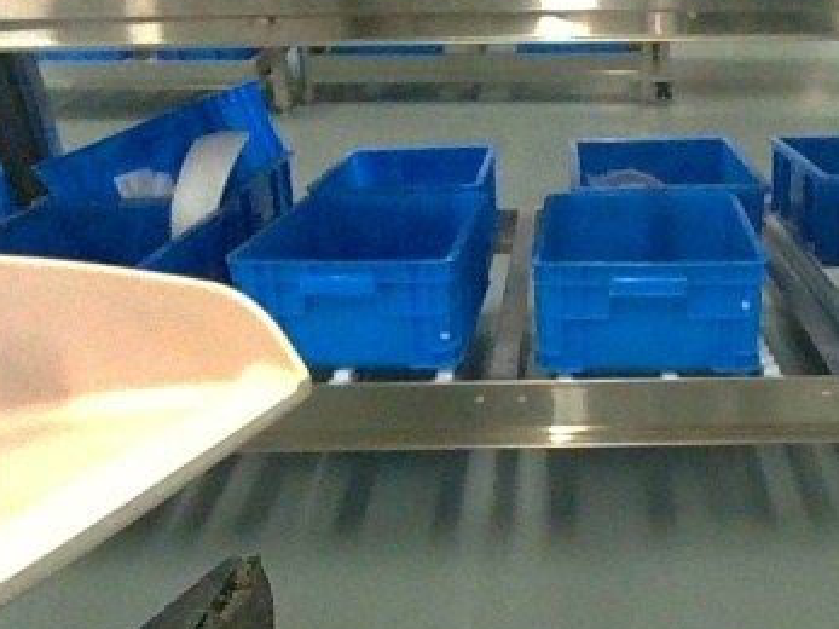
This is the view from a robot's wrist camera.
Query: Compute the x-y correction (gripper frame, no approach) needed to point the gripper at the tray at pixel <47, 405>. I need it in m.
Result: Move the gripper 0.171 m left and 0.088 m down.
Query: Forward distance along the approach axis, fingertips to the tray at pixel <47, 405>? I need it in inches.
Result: Estimated 6.8 in.
